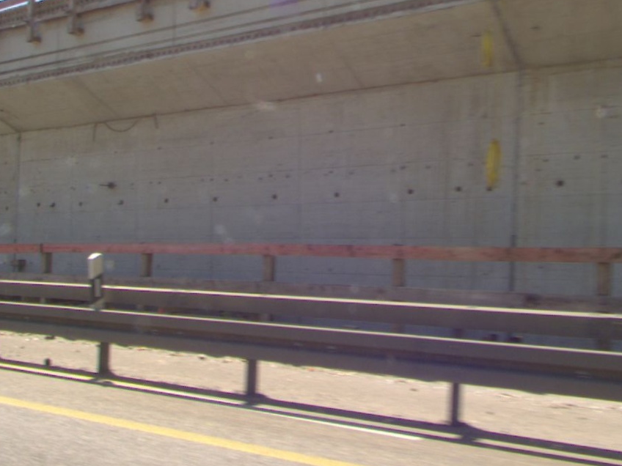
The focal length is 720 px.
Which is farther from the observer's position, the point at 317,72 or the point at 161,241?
the point at 161,241

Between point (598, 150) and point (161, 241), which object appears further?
point (161, 241)

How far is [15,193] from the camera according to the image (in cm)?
1485

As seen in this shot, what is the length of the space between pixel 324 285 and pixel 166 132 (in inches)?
201

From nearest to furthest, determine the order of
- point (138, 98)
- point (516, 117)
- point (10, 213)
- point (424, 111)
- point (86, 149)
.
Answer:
1. point (516, 117)
2. point (424, 111)
3. point (138, 98)
4. point (86, 149)
5. point (10, 213)

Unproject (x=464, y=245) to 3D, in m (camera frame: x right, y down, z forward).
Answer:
(2.05, 0.17, 9.51)

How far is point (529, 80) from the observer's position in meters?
9.01

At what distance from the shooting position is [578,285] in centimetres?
870

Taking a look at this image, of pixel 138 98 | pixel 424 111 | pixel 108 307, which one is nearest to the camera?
pixel 108 307

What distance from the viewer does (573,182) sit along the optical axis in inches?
343

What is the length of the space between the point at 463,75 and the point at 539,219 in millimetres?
2112

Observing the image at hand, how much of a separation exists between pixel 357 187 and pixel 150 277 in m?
3.28

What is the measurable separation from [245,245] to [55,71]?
5.36 m

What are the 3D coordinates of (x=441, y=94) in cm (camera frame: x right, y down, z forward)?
(178, -181, 971)

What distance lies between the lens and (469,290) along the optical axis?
9470 mm

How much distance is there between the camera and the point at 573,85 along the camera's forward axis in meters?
8.74

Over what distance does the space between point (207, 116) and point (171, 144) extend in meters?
0.91

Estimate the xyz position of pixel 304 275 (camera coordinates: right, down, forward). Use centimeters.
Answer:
(-8, 62, 1094)

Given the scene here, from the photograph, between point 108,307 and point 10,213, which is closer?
point 108,307

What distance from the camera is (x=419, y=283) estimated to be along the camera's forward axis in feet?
32.4

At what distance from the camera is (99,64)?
1188cm

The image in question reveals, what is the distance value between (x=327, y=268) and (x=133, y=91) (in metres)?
4.48

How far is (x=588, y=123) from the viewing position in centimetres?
864
